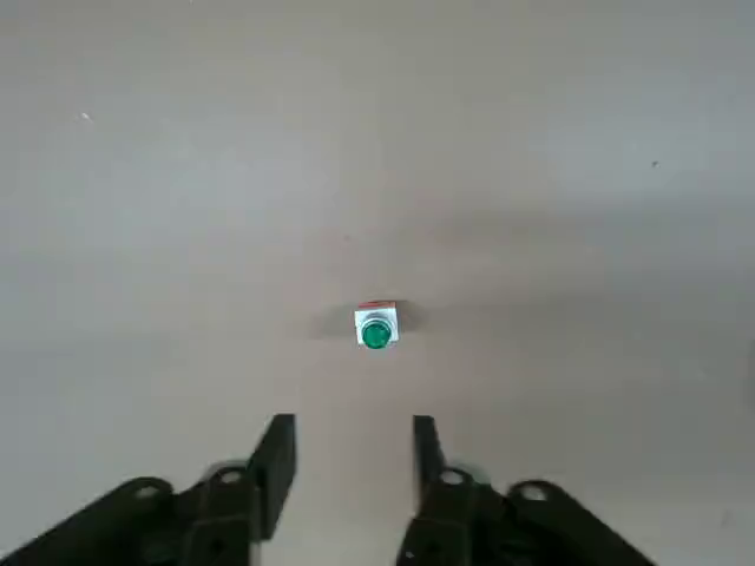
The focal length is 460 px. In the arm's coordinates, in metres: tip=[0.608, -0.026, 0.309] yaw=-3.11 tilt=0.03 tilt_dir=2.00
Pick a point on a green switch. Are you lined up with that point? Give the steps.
Green switch: pixel (378, 327)
Where the gripper would land: (373, 295)
Offset right in the picture ≈ 0.005 m
Offset up in the picture ≈ -0.017 m
Picture right, in the arm's axes = (cos(yaw), sin(yaw)) = (cos(-3.11), sin(-3.11)) = (-1.000, -0.032)
Picture up, in the arm's axes = (-sin(yaw), cos(yaw)) = (0.032, -1.000)
Move = offset right * picture right + offset up * picture up = 0.005 * (-1.000, -0.032) + (-0.017) * (0.032, -1.000) = (-0.006, 0.017) m
Goal = tip + move = (0.608, -0.026) + (-0.006, 0.017) = (0.602, -0.009) m
Length of the move = sqrt((-0.006)^2 + 0.017^2) = 0.018 m
Lined up (within 0.02 m)? 0.018 < 0.02, so yes
